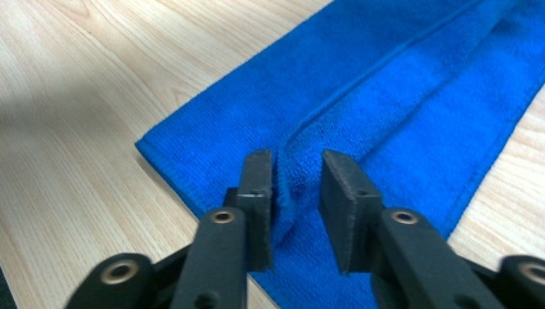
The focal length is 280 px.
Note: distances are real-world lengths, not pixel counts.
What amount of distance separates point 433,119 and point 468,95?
0.031 meters

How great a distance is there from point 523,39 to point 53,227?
0.322 m

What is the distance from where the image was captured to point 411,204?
130 mm

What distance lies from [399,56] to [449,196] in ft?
0.331

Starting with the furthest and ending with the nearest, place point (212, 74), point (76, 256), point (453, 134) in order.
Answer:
point (212, 74) > point (453, 134) > point (76, 256)

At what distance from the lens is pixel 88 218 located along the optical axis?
14.9 cm

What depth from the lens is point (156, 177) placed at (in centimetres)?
16.0

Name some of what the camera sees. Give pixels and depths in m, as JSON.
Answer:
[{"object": "cloth", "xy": [397, 83], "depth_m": 0.176}]

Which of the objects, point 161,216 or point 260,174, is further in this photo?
point 161,216

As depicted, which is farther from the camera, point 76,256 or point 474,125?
point 474,125

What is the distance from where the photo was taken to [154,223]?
0.145 m

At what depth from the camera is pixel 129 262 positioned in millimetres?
58

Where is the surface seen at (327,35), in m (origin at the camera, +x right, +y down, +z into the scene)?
(0.041, -0.088, 0.206)

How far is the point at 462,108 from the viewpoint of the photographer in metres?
0.169

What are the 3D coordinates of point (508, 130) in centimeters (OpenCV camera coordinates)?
(13.6, -1.4, 16.0)

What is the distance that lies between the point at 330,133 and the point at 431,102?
7.5cm

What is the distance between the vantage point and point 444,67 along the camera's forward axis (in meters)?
0.183

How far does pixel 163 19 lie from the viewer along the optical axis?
0.791 ft
